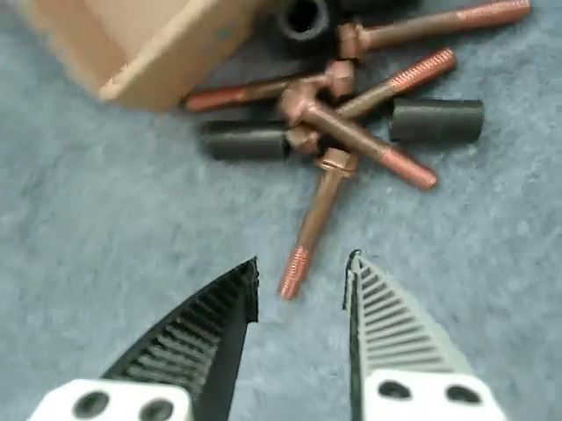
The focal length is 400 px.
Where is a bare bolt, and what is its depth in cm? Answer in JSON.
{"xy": [338, 76], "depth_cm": 16.0}
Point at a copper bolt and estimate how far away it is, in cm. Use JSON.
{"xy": [338, 164], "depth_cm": 16.5}
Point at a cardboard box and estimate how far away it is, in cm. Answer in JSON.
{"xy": [133, 70], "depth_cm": 13.7}
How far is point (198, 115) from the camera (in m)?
0.188
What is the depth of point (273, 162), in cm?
18.5
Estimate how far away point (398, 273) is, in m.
0.183
